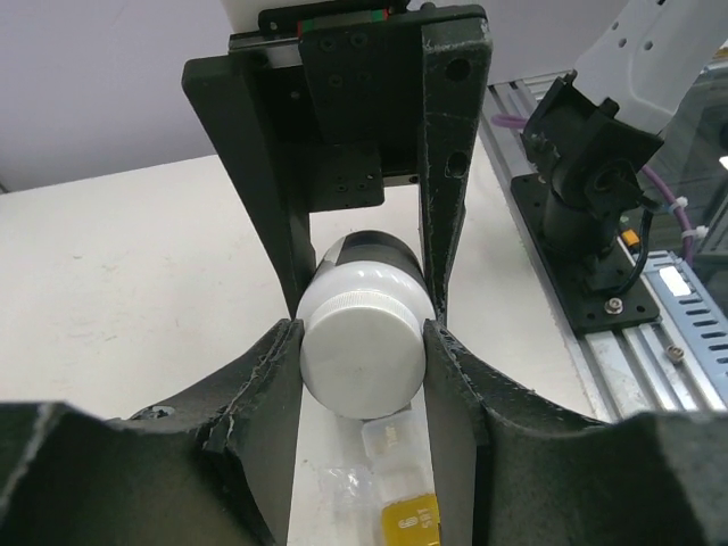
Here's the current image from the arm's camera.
**Who's closer to the camera, pixel [206, 354] or pixel [554, 413]? Answer in a sentence.**
Pixel [554, 413] is nearer.

**Who's closer to the camera, pixel [472, 488] or pixel [355, 333]? Answer in a sentence.**
Pixel [472, 488] is nearer.

**Who's closer to the camera, pixel [367, 162] or pixel [600, 406]? Answer in a sentence.**
Pixel [367, 162] is nearer.

**Taking depth into account, what's the distance between pixel [270, 93] and pixel [554, 413] (meters)? Round it. Tell me briefly.**
Around 0.15 m.

**Now find how far pixel [355, 333] is from pixel [206, 354]. Measure in meters. Round it. Tell me briefly.**
Somewhere around 0.31 m.

**What is the depth value of pixel [270, 93] (meters)? Round it. Tell me briefly.**
About 0.17 m.

**Distance, pixel [367, 162] to pixel [472, 488] (meters)? Round it. Tell me briefly.**
Straight line: 0.15 m.

